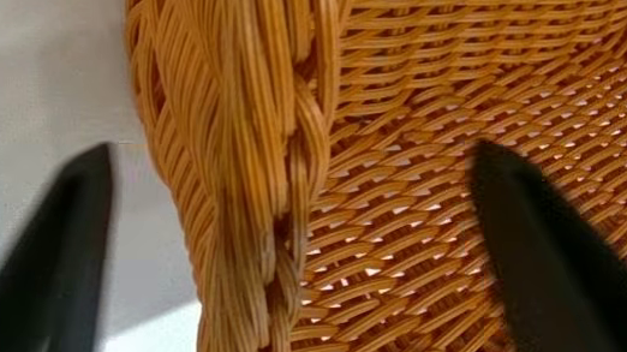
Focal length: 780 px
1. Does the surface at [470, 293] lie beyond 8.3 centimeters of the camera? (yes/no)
yes
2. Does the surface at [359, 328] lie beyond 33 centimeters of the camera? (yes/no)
no
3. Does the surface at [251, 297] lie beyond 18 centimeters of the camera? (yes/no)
no
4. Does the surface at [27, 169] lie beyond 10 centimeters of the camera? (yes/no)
yes
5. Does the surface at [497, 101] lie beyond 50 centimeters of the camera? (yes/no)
no
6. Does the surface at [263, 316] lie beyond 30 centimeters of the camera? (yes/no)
no
